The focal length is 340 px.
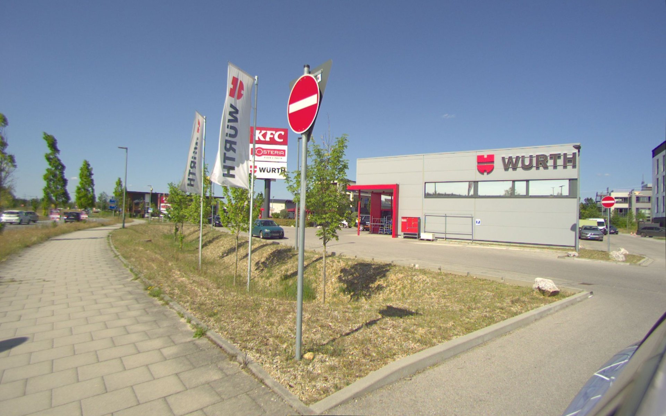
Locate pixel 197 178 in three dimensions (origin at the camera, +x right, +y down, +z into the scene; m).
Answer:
(-6.79, -1.30, 17.87)

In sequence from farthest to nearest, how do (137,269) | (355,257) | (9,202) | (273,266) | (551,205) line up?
(9,202), (551,205), (273,266), (355,257), (137,269)

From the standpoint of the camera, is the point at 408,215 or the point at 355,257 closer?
the point at 355,257

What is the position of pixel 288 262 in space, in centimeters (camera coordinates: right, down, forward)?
(-195, 272, 1666)

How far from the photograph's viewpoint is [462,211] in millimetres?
26151

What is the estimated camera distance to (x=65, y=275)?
299 inches

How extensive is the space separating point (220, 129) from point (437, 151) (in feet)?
65.8

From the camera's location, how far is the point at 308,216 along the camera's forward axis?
9.30 meters

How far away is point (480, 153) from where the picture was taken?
25.4 meters

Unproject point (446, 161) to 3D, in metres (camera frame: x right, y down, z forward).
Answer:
(9.21, -3.19, 26.79)

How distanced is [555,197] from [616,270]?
11.3 metres

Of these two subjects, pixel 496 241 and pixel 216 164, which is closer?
pixel 216 164

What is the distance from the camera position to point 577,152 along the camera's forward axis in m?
22.2

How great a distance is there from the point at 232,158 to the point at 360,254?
7704mm

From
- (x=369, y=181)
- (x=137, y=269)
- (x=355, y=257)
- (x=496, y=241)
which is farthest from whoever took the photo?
(x=369, y=181)

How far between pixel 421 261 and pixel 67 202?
27389 mm

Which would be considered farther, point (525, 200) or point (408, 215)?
point (408, 215)

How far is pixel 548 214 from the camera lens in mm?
22962

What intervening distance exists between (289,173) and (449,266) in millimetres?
7133

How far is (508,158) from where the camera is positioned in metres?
24.4

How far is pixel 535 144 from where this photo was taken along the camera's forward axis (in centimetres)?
2346

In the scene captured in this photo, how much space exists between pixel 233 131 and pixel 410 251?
11.0 m

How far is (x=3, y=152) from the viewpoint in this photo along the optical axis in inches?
622
